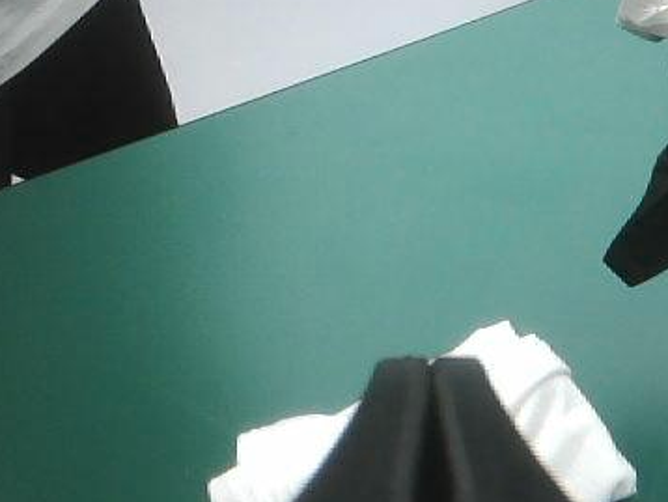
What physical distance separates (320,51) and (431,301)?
4.157 feet

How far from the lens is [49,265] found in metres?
0.705

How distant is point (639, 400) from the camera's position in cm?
57.6

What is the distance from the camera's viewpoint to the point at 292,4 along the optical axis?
6.350 ft

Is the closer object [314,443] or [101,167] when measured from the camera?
[314,443]

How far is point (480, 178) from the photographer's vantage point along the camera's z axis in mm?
707

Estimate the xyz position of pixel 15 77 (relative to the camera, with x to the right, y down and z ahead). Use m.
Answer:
(-0.258, -0.143, 0.780)

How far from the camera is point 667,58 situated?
76.5cm

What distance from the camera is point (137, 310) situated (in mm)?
670

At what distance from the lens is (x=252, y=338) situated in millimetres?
644

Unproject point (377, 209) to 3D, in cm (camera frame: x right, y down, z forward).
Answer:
(3.3, -3.1, 70.0)

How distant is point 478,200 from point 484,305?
0.096 m

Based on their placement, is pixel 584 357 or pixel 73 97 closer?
pixel 584 357

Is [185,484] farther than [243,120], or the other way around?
[243,120]

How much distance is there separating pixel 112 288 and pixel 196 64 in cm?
123.0

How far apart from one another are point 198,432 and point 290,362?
0.071 metres

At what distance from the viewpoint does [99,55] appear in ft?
2.673

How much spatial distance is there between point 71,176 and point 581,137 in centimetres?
40.8

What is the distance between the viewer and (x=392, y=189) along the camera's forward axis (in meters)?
0.712

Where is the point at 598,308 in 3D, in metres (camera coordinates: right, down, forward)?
(0.180, 0.040, 0.621)

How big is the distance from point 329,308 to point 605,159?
24.8 cm
